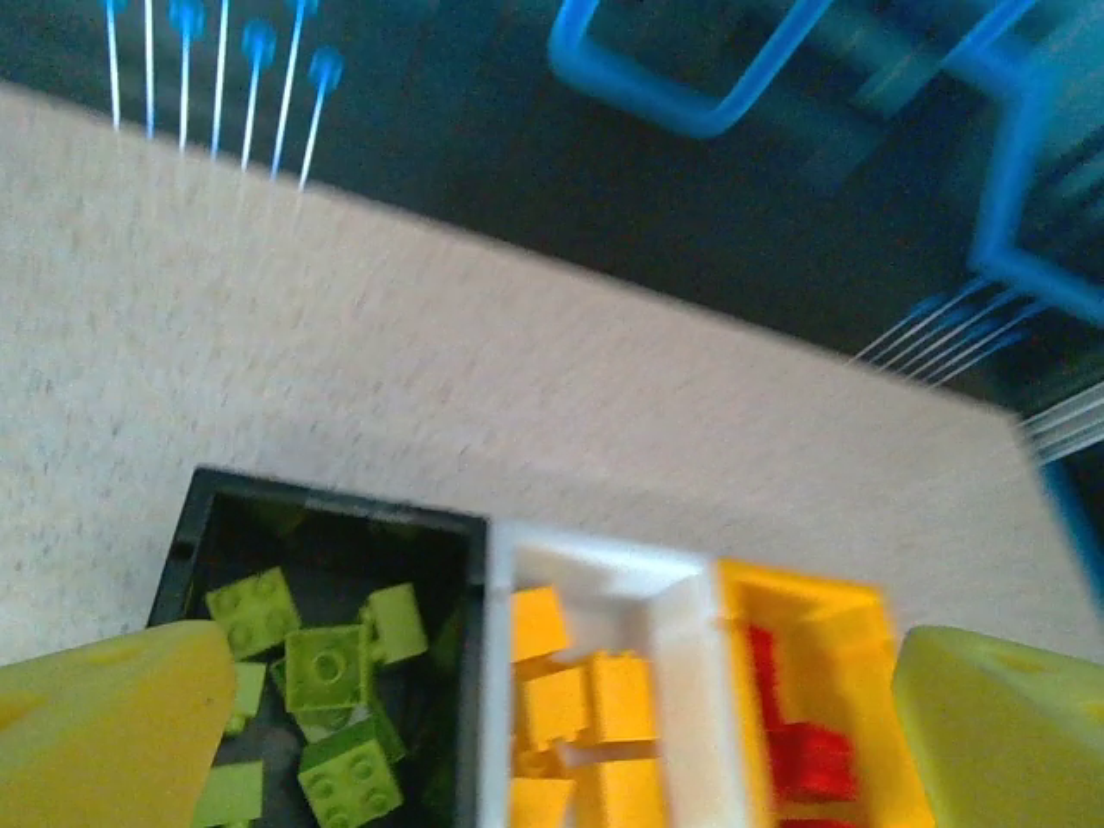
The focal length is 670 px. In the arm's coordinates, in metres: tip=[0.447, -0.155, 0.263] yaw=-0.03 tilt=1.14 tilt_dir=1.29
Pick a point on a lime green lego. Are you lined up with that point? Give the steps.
Lime green lego: at (254, 611)
Where the gripper would land, going straight down: (298, 793)
Offset right in the image ≈ -0.032 m
Offset up in the image ≈ 0.068 m
Image right, in the arm's axes = (cos(yaw), sin(yaw)) = (cos(-0.03), sin(-0.03)) = (1.000, -0.030)
Image up, in the arm's axes = (-sin(yaw), cos(yaw)) = (0.030, 1.000)
Move = offset right × image right + offset up × image up = -0.032 × (1.000, -0.030) + 0.068 × (0.030, 1.000) = (-0.030, 0.069) m
Target = tip + move = (0.447, -0.155) + (-0.030, 0.069) = (0.417, -0.086) m
Distance to move = √((-0.030)² + 0.069²) = 0.075 m
Lined up (within 0.02 m)? 0.075 ≥ 0.02, so no
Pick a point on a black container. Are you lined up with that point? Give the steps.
Black container: at (342, 547)
Where the gripper would land, going straight down: (298, 793)
Offset right in the image ≈ -0.004 m
Offset up in the image ≈ 0.096 m
Image right, in the arm's axes = (cos(yaw), sin(yaw)) = (cos(-0.03), sin(-0.03)) = (1.000, -0.030)
Image up, in the arm's axes = (-sin(yaw), cos(yaw)) = (0.030, 1.000)
Move = offset right × image right + offset up × image up = -0.004 × (1.000, -0.030) + 0.096 × (0.030, 1.000) = (-0.001, 0.096) m
Target = tip + move = (0.447, -0.155) + (-0.001, 0.096) = (0.446, -0.059) m
Distance to move = √((-0.001)² + 0.096²) = 0.096 m
Lined up (within 0.02 m)? 0.096 ≥ 0.02, so no
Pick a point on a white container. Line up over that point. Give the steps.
White container: at (646, 599)
Where the gripper would land, going straight down: (298, 793)
Offset right in the image ≈ 0.160 m
Offset up in the image ≈ 0.100 m
Image right, in the arm's axes = (cos(yaw), sin(yaw)) = (cos(-0.03), sin(-0.03)) = (1.000, -0.030)
Image up, in the arm's axes = (-sin(yaw), cos(yaw)) = (0.030, 1.000)
Move = offset right × image right + offset up × image up = 0.160 × (1.000, -0.030) + 0.100 × (0.030, 1.000) = (0.163, 0.095) m
Target = tip + move = (0.447, -0.155) + (0.163, 0.095) = (0.610, -0.060) m
Distance to move = √(0.163² + 0.095²) = 0.189 m
Lined up before the move (within 0.02 m)? 0.189 ≥ 0.02, so no
